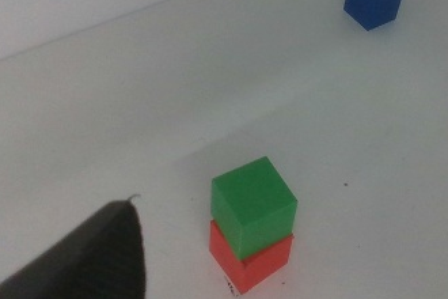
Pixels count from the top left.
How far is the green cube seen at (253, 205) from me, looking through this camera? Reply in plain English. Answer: The estimated depth of the green cube seen at (253, 205) from the camera is 0.464 meters.
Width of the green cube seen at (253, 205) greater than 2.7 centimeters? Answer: yes
